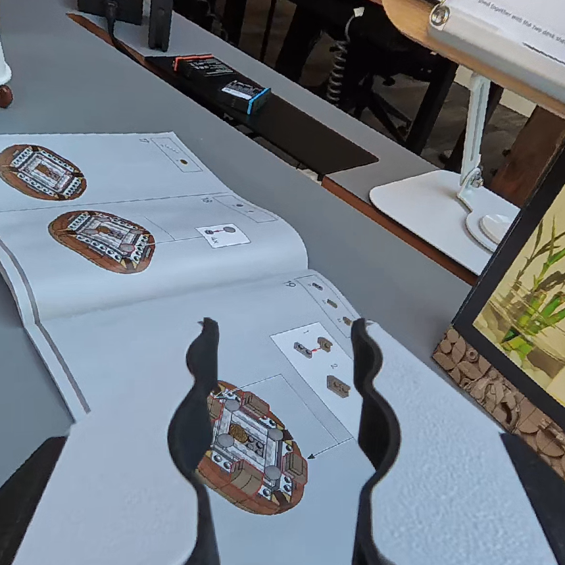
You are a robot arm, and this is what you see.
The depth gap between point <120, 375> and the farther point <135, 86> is 0.29 m.
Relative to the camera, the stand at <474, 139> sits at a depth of 0.47 m.
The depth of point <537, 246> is 0.26 m.
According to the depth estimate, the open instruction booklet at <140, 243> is 0.30 m from the camera.
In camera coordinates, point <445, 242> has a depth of 0.44 m.
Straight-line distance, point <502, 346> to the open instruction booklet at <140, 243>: 0.20 m.
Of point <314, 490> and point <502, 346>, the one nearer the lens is point <314, 490>.
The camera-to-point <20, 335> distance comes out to 0.25 m.
